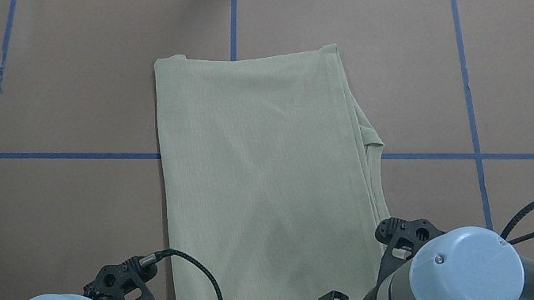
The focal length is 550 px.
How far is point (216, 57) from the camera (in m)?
0.97
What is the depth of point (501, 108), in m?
0.94
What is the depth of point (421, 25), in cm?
99.4
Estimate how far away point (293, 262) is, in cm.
82.7
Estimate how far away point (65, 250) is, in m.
0.84
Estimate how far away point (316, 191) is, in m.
0.87
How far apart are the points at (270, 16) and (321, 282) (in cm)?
49.9
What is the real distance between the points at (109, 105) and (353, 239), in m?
0.46
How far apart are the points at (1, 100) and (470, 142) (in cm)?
78.4
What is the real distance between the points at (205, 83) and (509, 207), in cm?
52.8
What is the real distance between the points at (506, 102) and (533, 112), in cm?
4.7
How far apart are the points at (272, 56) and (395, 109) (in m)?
0.23
